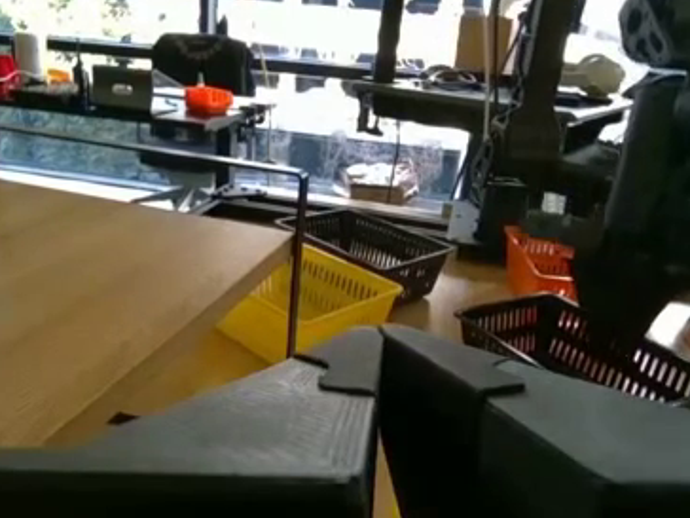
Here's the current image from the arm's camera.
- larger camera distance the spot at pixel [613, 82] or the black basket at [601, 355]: The spot at pixel [613, 82]
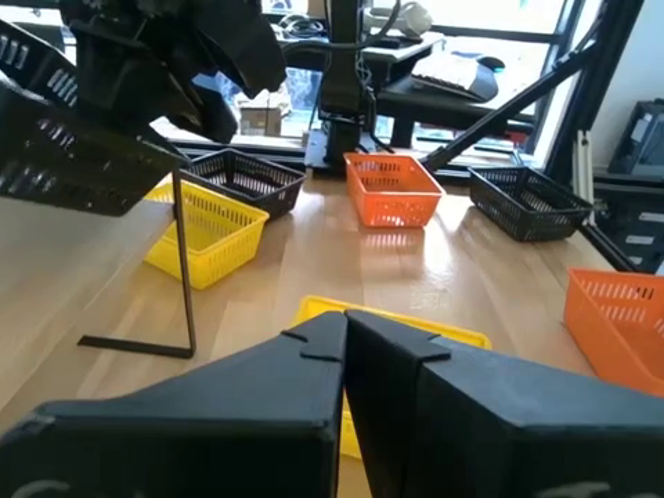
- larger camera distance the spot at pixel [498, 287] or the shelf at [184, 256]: The spot at pixel [498, 287]
